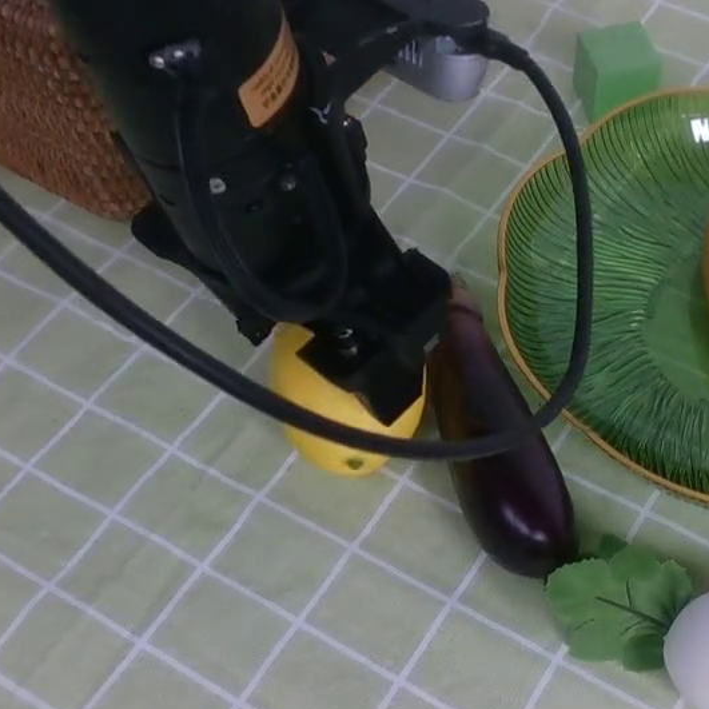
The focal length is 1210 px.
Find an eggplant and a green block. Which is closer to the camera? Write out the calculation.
Eggplant: at (513, 492), depth ≈ 47.5 cm
Green block: at (620, 64), depth ≈ 62.3 cm
Compare the depths: 47.5 < 62.3
Answer: eggplant
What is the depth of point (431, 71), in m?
0.401
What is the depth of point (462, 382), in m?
0.509
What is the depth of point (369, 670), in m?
0.471
